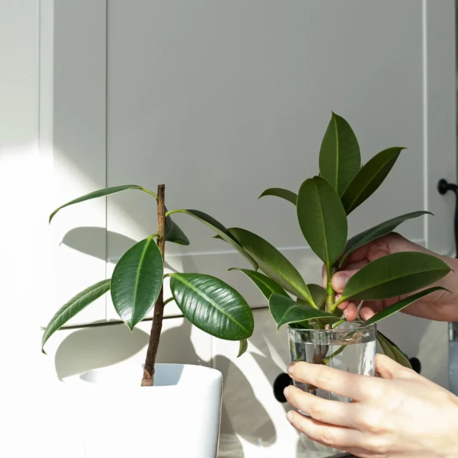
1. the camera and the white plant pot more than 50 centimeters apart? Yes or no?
yes
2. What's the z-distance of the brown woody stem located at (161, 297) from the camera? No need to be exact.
The depth is 79 centimeters.
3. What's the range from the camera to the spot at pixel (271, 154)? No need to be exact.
Estimated at 103 centimeters.
